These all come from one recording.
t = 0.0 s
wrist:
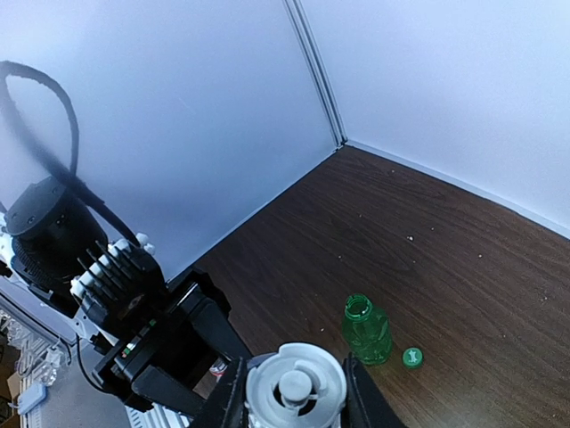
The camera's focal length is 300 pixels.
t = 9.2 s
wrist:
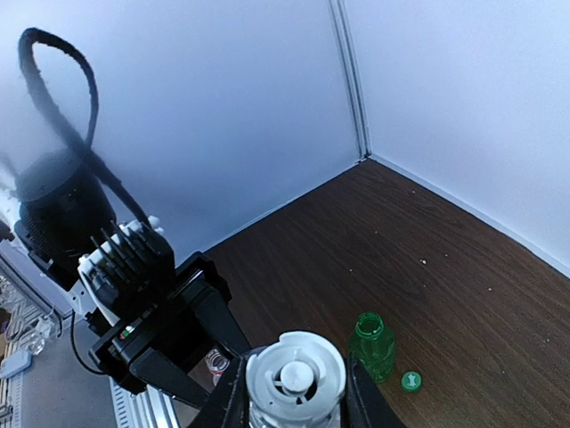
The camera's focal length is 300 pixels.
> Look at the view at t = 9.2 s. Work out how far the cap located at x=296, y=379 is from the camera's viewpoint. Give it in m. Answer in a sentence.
The camera's distance to the cap located at x=296, y=379 comes out to 0.079 metres.
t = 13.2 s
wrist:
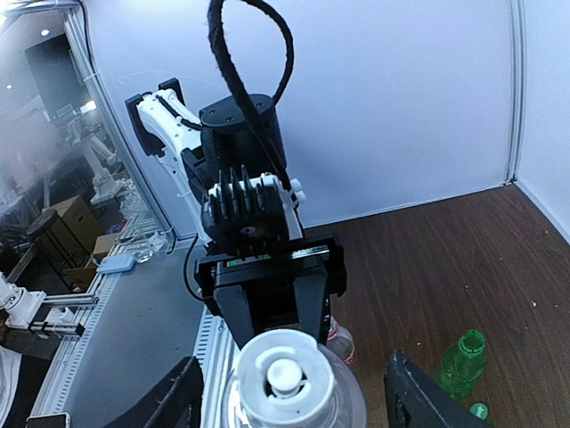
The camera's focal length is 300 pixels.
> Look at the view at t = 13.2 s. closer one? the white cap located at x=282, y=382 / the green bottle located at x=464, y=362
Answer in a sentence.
Of the green bottle located at x=464, y=362 and the white cap located at x=282, y=382, the one nearer the lens is the white cap.
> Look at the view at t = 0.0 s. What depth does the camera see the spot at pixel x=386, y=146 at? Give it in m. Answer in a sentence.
The z-distance from the camera to the spot at pixel x=386, y=146 is 0.756 metres.
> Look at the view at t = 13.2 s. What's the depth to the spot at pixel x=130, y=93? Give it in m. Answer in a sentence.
The spot at pixel x=130, y=93 sits 0.603 metres from the camera.
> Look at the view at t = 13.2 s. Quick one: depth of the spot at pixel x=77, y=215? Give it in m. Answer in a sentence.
The spot at pixel x=77, y=215 lies at roughly 2.346 metres from the camera.
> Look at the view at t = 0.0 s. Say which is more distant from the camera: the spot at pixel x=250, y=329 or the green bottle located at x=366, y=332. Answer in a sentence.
Of the spot at pixel x=250, y=329 and the green bottle located at x=366, y=332, the one with the larger depth is the spot at pixel x=250, y=329.
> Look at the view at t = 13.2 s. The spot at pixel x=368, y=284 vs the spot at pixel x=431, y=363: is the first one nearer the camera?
Nope
